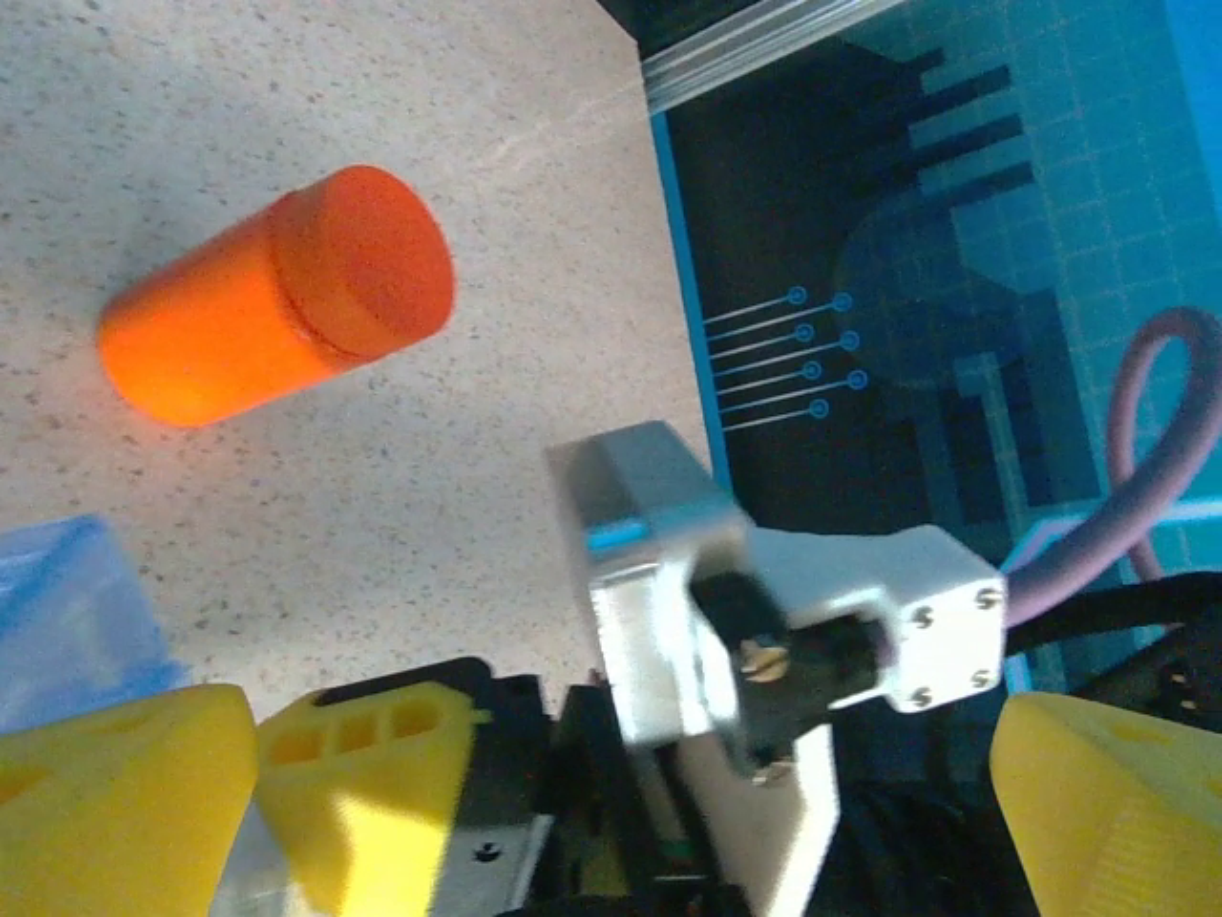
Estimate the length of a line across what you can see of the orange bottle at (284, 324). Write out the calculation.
Physical size ~ 4.8 cm
Edges: (239, 224), (311, 385)
Apparent size = sqrt((311 - 239)**2 + (385 - 224)**2) = 176 px
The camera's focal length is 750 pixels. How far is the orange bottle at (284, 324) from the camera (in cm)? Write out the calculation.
Distance from the camera = focal length * physical size / apparent size = 750 * 4.8 / 176 = 20.5 cm
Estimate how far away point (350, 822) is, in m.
0.14
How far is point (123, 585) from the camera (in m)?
0.11
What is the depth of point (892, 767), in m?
0.65
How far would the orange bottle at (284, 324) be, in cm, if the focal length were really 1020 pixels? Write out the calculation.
Distance from the camera = focal length * physical size / apparent size = 1020 * 4.8 / 176 = 27.8 cm
